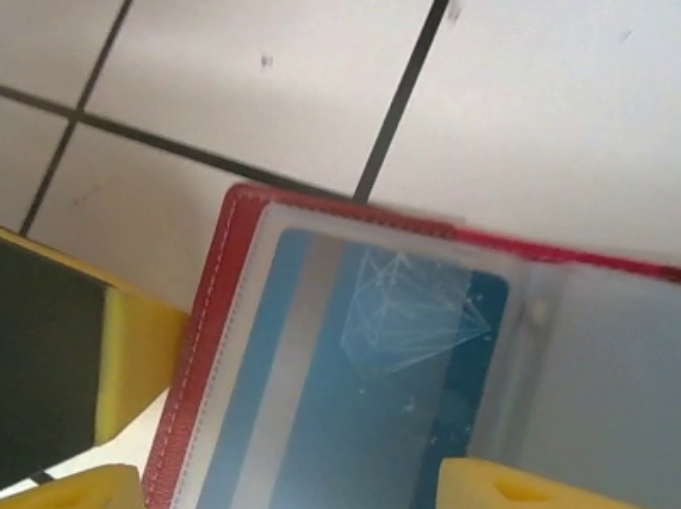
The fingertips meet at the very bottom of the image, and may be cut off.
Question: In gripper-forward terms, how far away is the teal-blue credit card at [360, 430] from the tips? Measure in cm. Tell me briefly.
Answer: Around 4.7cm to go.

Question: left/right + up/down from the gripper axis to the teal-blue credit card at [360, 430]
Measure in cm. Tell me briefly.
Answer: Move 1.7cm to the right and 2.9cm down.

